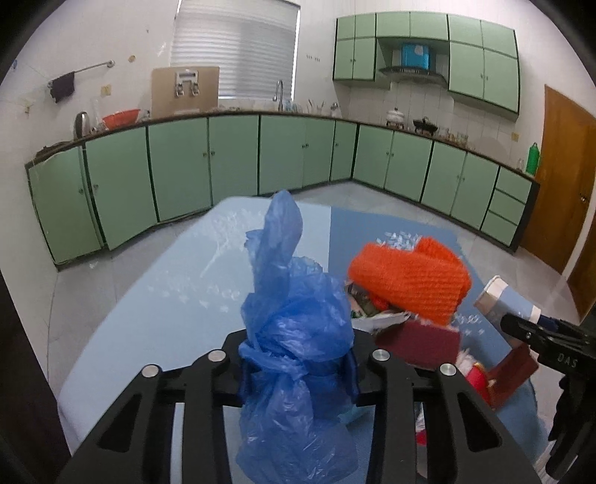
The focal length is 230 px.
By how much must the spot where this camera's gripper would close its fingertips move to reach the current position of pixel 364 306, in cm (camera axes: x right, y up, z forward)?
(7.7, -2.8, 12.4)

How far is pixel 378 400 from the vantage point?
0.061 meters

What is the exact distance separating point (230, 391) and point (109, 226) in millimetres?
1567

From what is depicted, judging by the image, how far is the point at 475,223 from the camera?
1.719m

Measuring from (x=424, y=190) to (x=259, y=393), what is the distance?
2459 mm

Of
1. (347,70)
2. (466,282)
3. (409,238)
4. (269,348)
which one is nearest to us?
(269,348)

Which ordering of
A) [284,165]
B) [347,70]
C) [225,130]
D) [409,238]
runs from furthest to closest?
1. [347,70]
2. [284,165]
3. [225,130]
4. [409,238]

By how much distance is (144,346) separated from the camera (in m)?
0.193

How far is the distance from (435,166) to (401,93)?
1201 mm

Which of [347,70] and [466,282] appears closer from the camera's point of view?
[466,282]

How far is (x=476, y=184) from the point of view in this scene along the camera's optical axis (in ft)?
5.178

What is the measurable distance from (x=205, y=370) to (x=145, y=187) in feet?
5.075

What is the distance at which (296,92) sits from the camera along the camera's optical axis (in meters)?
2.142

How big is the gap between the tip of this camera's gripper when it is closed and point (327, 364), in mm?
51

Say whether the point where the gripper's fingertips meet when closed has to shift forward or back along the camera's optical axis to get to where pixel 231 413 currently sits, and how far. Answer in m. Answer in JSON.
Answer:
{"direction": "forward", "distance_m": 0.023}

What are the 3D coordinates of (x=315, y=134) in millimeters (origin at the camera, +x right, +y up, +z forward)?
(161, 1131, 1963)

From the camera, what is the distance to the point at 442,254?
0.264 meters

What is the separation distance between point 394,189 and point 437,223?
0.683 metres

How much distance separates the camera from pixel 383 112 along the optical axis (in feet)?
8.005

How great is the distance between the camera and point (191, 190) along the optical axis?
145.9cm

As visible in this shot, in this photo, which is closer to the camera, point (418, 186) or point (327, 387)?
point (327, 387)

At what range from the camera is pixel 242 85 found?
1.726 m

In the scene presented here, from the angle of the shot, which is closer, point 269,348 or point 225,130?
point 269,348

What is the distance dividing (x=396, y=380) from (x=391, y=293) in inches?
7.13

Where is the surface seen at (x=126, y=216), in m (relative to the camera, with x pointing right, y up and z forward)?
(-1.110, 0.241, 1.152)

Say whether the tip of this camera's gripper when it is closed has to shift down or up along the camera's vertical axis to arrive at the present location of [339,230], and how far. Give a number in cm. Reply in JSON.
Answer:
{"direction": "up", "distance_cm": 8.0}

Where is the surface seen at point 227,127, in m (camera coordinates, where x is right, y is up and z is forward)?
(-0.512, 0.902, 1.406)
